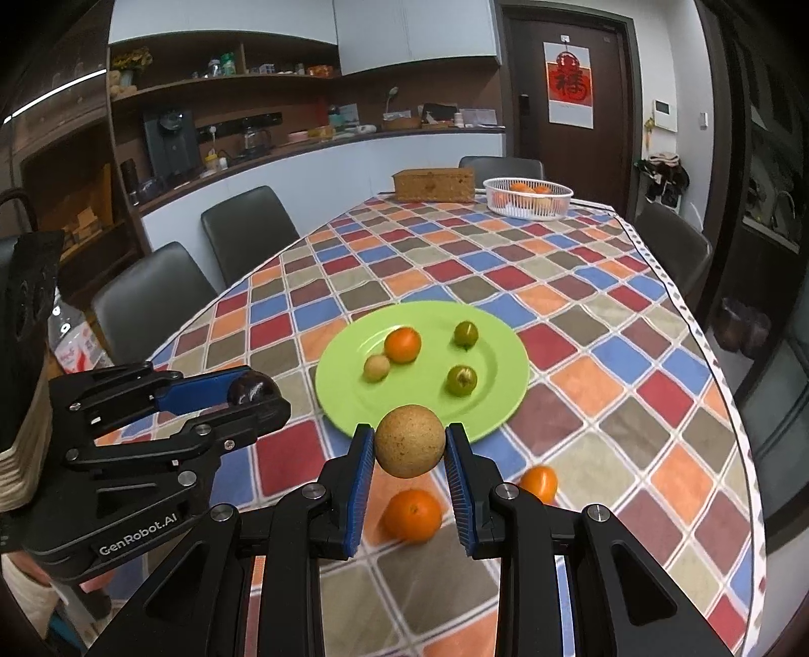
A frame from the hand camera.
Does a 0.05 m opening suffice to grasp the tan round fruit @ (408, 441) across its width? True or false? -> true
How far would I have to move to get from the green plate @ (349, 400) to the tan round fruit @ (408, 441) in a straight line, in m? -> 0.198
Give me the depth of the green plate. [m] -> 0.298
